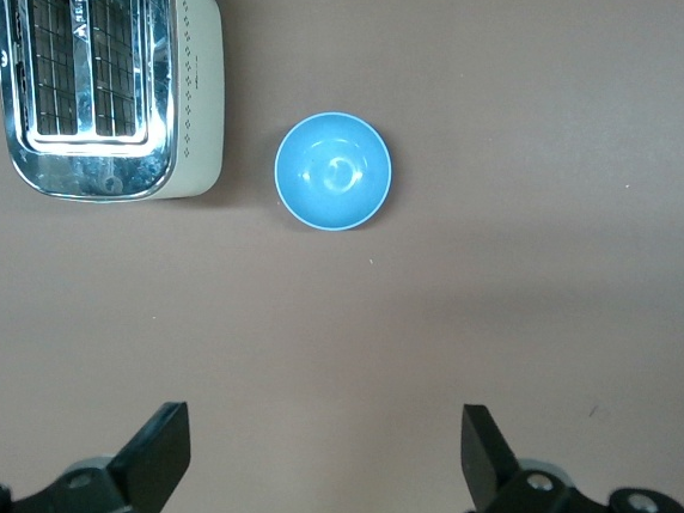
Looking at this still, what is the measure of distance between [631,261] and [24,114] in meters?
0.697

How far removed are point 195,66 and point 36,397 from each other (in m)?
0.506

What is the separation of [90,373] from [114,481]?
60.2cm

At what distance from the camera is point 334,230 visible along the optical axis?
545 millimetres

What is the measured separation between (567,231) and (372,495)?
45.0cm

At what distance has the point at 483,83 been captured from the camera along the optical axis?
566 millimetres

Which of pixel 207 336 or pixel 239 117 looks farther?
pixel 207 336

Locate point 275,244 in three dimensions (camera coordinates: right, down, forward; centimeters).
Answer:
(-8.6, -1.5, 60.4)

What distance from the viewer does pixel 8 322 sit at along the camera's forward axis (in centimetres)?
62.7

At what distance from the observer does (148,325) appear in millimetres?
623

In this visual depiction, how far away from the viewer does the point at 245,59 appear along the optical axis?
572 mm

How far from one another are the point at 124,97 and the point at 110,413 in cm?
43.4

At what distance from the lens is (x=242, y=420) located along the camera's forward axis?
63.9 centimetres

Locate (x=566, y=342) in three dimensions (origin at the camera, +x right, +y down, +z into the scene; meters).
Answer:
(0.301, 0.115, 0.610)

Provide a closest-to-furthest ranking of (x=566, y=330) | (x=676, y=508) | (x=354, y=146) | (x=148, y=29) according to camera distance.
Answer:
(x=676, y=508), (x=148, y=29), (x=354, y=146), (x=566, y=330)

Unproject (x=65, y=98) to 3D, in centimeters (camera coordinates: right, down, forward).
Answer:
(-25.8, -14.7, 43.5)

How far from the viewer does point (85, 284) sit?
617 millimetres

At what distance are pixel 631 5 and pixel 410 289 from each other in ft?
1.440

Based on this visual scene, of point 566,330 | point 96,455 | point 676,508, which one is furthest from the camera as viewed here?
point 96,455

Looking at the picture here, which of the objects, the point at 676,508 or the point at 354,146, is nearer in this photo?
the point at 676,508

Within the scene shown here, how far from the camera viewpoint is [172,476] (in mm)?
142

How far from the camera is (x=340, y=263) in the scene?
60.5 centimetres

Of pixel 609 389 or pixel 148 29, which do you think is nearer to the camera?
pixel 148 29
